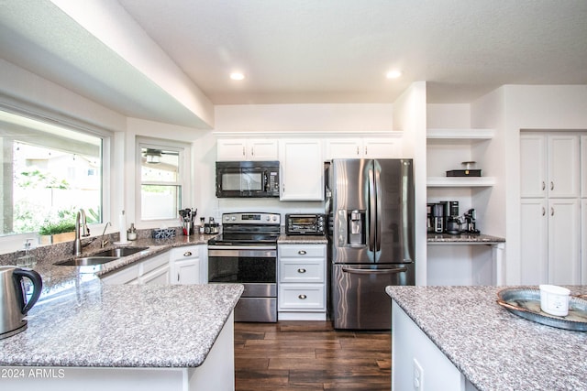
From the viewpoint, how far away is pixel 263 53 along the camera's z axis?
2250mm

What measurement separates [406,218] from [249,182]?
1.79 m

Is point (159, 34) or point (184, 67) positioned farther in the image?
point (184, 67)

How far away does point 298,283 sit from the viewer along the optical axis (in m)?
2.87

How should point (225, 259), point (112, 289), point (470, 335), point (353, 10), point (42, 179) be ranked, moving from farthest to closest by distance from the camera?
point (225, 259)
point (42, 179)
point (353, 10)
point (112, 289)
point (470, 335)

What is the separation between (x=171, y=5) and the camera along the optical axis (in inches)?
65.5

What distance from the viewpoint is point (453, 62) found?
2418mm

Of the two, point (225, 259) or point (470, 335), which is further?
point (225, 259)

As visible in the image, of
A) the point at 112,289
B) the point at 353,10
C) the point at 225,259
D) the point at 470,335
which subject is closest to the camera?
the point at 470,335

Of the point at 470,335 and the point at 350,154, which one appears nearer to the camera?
the point at 470,335

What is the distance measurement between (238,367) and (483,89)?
12.4 ft

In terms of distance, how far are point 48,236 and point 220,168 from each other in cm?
165

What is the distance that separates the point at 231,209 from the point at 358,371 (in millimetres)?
2322

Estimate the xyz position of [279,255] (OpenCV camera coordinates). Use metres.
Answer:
(-0.15, 0.66, 2.87)

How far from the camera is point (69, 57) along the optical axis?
163 cm

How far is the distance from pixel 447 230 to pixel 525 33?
210 centimetres

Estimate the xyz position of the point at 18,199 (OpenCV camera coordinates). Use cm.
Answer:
(-207, 3, 199)

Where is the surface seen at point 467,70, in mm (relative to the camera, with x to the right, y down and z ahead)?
(1682, -1216, 2553)

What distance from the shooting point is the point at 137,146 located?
10.4ft

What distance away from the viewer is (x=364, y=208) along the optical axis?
2.70 metres

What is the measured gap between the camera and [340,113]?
353cm

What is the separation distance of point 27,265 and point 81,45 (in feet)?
4.92

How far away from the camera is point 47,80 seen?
6.73 feet
